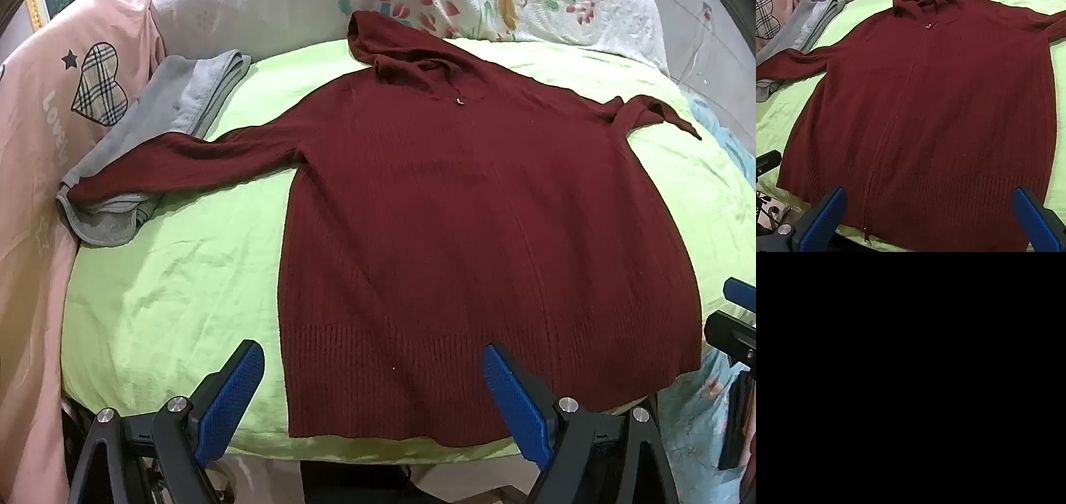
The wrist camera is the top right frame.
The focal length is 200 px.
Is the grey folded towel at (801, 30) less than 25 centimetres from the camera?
No
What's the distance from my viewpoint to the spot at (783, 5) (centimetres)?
About 63.6 centimetres
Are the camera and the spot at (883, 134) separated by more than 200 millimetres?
Yes
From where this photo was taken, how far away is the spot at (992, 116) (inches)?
About 8.7 inches
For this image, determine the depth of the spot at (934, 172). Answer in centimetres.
About 21.8 centimetres
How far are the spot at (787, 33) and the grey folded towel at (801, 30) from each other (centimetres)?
About 12.5 centimetres
